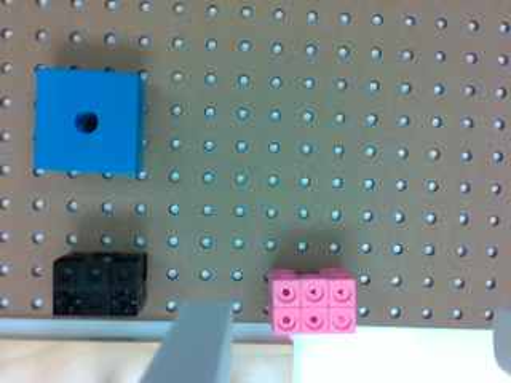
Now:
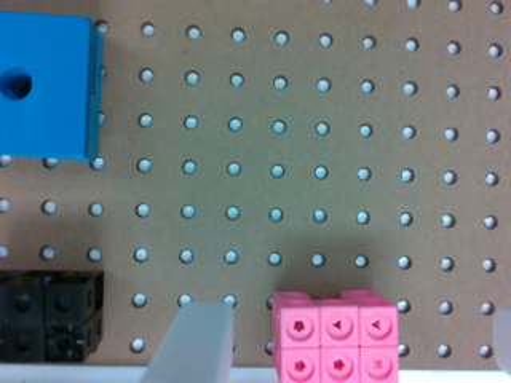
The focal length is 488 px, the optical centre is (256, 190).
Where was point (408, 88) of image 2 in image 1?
[370, 119]
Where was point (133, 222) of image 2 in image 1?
[167, 218]
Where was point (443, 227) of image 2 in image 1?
[395, 222]
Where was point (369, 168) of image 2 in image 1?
[341, 178]
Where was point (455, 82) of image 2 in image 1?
[406, 114]
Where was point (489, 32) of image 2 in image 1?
[434, 76]
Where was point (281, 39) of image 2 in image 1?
[276, 82]
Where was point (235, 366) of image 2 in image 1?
[241, 321]
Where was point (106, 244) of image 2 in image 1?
[148, 234]
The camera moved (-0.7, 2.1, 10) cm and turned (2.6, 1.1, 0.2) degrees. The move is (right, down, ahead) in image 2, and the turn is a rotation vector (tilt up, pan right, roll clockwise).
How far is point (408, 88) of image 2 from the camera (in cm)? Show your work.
Match in image 1: (370, 119)
Lens distortion: small
Corrected for the turn = (370, 119) rotated by (-2.6, -1.1, -0.2) degrees = (359, 141)
Disparity in y = 141 - 88 = 53 px
Pixels from centre = 141 - 190 = -49 px
Depth = (focal length × move down - pixels from centre × move ahead) / disparity = (488 × 2.1 - (-49) × 10) / 53 = (1024.8 - (-490)) / 53 = 1514.8 / 53 = 28.6 cm
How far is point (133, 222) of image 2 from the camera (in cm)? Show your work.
Match in image 1: (167, 218)
Lens distortion: small
Corrected for the turn = (167, 218) rotated by (-2.6, -1.1, -0.2) degrees = (157, 241)
Disparity in x = 157 - 133 = 24 px
Pixels from centre = 157 - 256 = -99 px
Depth = (focal length × move right - pixels from centre × move ahead) / disparity = (488 × (-0.7) - (-99) × 10) / 24 = (-341.6 - (-990)) / 24 = 648.4 / 24 = 27.0 cm
